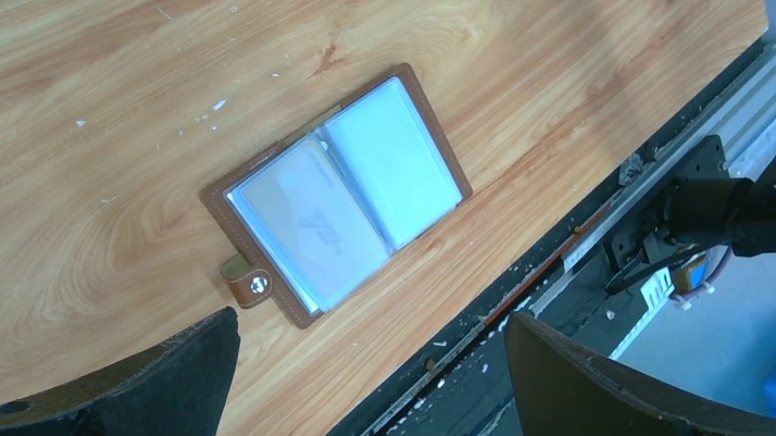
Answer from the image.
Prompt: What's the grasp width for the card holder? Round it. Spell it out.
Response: Four inches

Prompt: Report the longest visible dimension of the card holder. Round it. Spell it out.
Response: Seven inches

